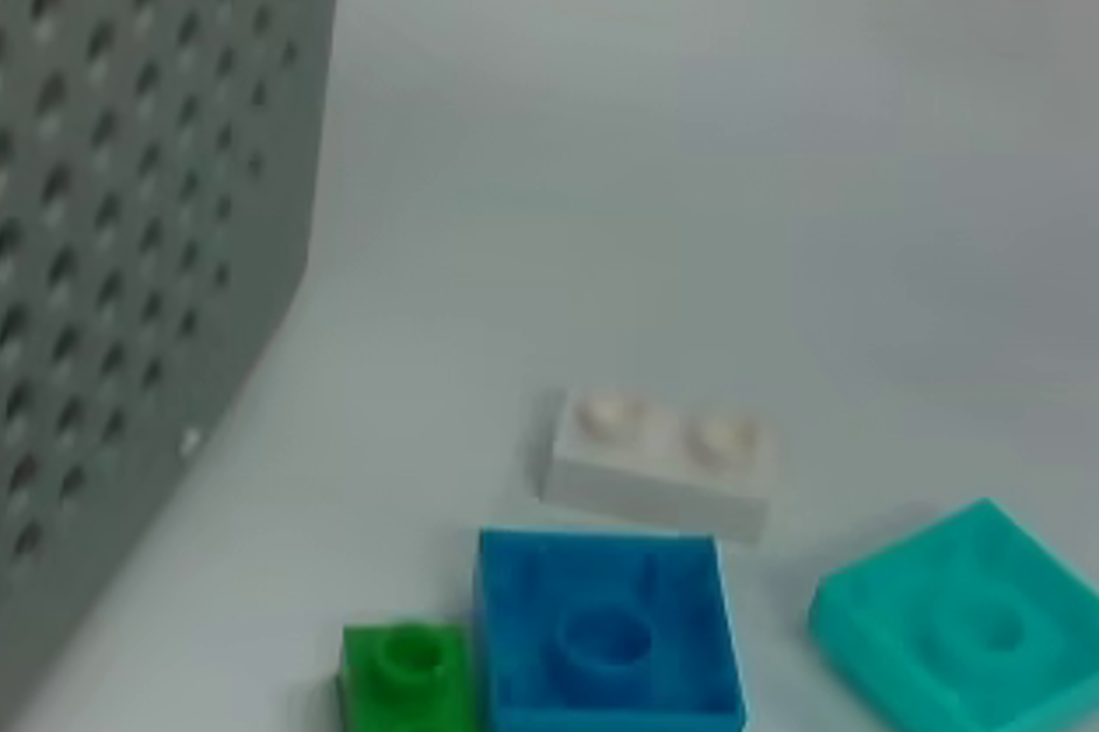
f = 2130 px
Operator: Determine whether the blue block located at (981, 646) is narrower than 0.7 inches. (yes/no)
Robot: No
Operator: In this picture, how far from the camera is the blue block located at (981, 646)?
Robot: Close to 27.7 centimeters.
